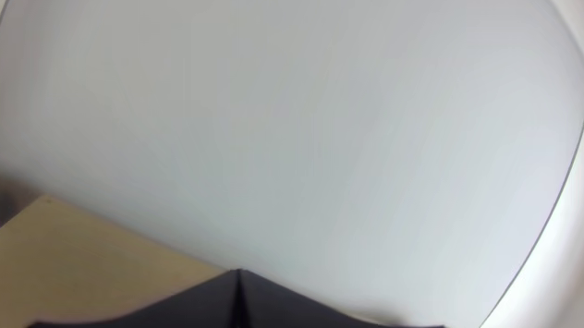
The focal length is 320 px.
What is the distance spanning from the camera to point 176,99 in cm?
61.5

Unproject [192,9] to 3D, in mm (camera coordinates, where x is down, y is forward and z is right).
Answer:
(-322, 578, -189)

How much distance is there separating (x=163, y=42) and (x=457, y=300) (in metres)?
1.174

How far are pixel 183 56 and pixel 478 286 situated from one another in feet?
3.824

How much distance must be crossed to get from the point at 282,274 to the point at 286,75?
1.563ft

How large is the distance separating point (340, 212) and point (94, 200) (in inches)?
22.88

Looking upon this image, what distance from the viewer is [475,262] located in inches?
35.93

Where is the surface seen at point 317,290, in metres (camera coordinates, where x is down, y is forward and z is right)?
(0.333, 0.802, 0.076)

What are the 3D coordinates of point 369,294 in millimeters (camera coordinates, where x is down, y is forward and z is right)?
(364, 843, 232)

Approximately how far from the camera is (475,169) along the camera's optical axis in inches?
32.00

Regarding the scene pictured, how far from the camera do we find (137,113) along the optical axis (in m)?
0.603

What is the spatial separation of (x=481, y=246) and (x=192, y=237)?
89.7 centimetres

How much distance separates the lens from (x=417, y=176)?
0.774 metres

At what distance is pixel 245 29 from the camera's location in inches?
24.00

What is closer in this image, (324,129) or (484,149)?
(324,129)

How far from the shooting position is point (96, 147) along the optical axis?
599 millimetres

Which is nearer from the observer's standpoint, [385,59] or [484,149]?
[385,59]

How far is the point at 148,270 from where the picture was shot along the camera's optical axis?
18.79 inches

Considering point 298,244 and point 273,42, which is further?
point 298,244

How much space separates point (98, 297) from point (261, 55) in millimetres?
534

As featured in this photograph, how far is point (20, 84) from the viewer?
0.522 m
